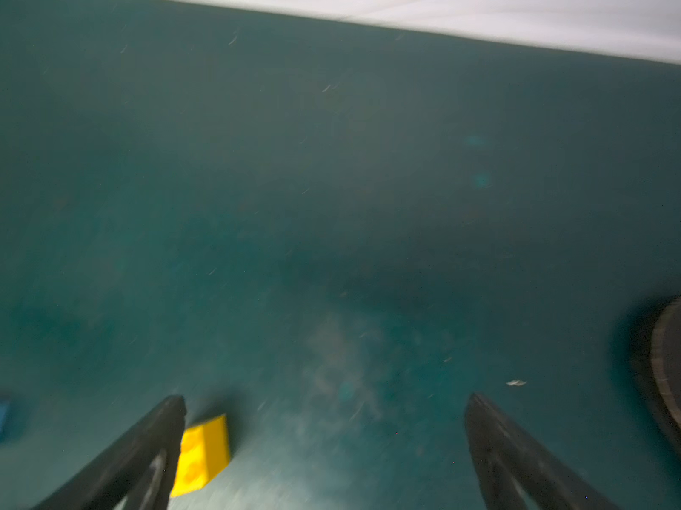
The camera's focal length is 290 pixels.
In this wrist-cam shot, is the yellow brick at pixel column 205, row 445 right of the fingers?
No.
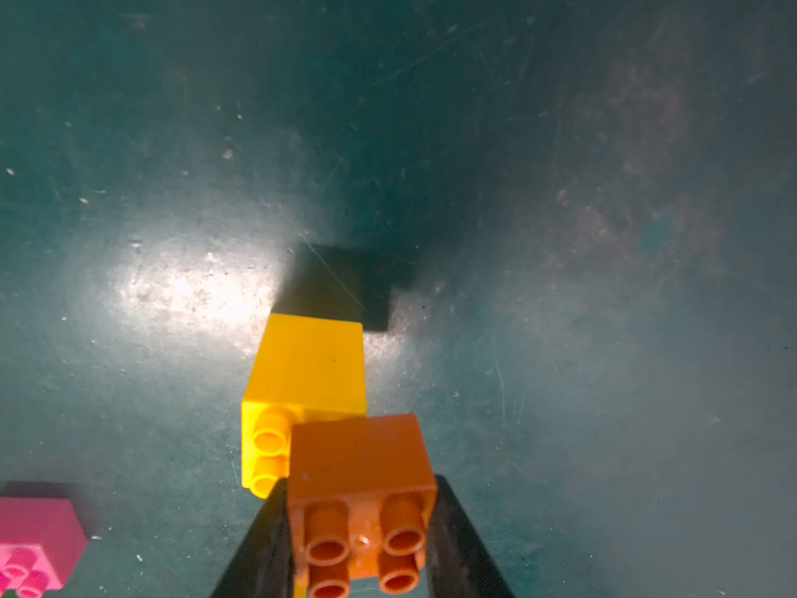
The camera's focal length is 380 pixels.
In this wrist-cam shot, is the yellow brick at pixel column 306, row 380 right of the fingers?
No.
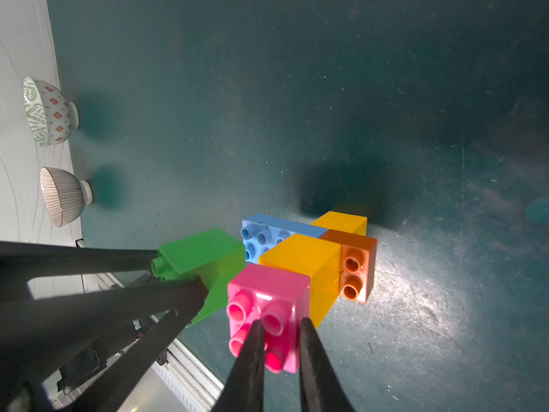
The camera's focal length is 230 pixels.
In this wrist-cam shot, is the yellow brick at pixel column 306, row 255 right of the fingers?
Yes.
